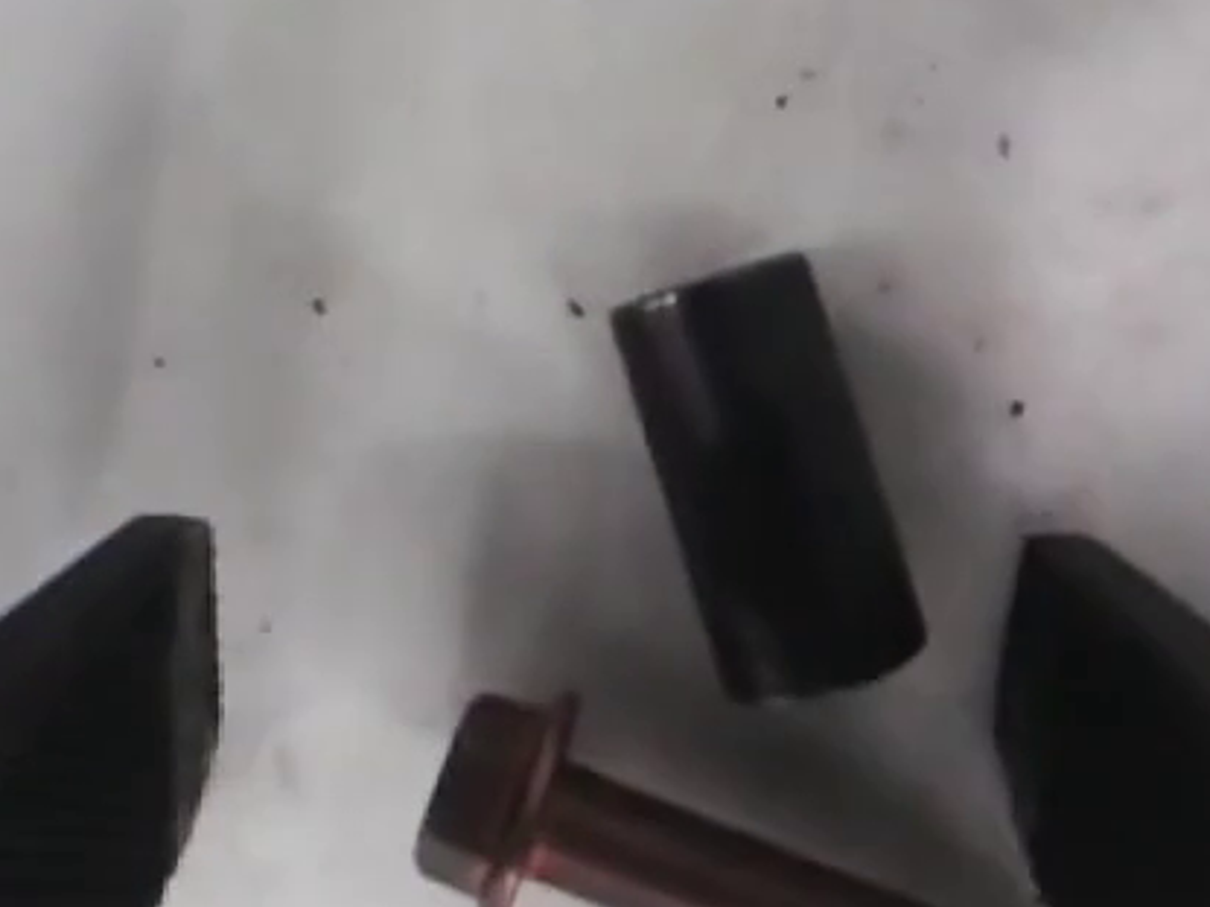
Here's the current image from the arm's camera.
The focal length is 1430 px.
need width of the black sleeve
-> 0.7 in
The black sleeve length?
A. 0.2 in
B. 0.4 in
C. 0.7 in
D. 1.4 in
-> D. 1.4 in
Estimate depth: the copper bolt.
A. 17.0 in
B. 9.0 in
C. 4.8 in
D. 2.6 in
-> C. 4.8 in
